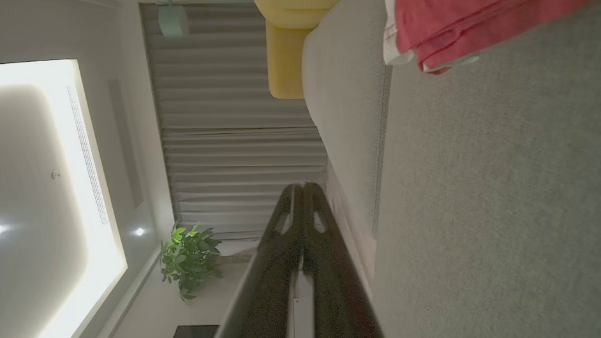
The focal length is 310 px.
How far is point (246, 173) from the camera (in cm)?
403.4
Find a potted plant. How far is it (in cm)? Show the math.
Location: (189, 253)
Opposite edges: (163, 278), (213, 238)
Size in pixels = √((213 − 163)² + (278 − 238)²) = 64 px
True size ≈ 68.0 cm
Distance from the camera = focal length × true size / size in pixels = 310 × 68.0 / 64 = 329.4 cm
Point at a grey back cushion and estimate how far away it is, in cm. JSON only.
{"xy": [346, 73], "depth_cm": 69.1}
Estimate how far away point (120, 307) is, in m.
3.06
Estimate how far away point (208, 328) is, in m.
2.80
